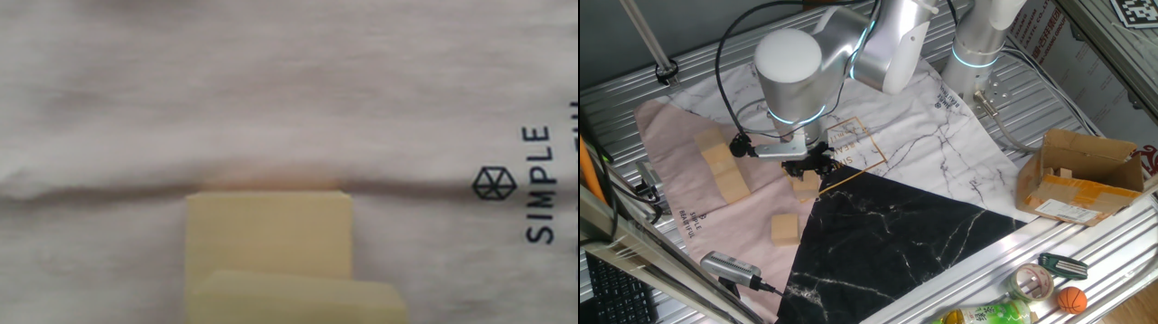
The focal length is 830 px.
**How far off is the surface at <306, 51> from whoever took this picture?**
36.2 centimeters

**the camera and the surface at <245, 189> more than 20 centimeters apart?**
Yep

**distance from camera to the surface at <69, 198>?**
35.9 centimeters

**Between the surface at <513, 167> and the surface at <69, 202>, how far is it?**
19.0 centimeters

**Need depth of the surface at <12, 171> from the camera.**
35.8 centimeters

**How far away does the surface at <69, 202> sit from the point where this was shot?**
35.9 centimeters

